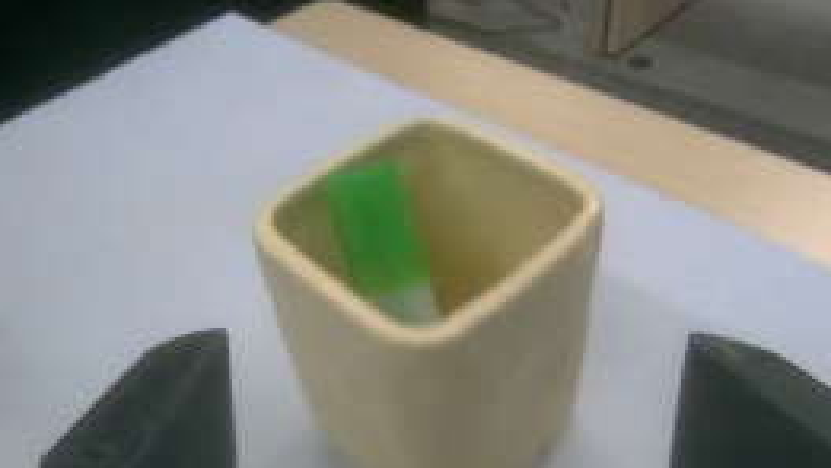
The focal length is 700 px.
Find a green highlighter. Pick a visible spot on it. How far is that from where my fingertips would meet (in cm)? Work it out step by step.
Where the fingertips would meet: at (445, 368), depth: about 11.2 cm
Green highlighter: at (364, 189), depth: about 20.9 cm
Ahead = object depth - fingertip depth = 20.9 - 11.2 = 9.7 cm
Right of the fingertips: about -1.7 cm
Down from the fingertips: about -4.8 cm
Total distance = sqrt(ahead^2 + right^2 + down^2) = sqrt(9.7^2 + (-1.7)^2 + (-4.8)^2) = 11.0 cm
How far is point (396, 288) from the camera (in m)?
0.211
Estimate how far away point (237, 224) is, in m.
0.384
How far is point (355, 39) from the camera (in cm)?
55.8
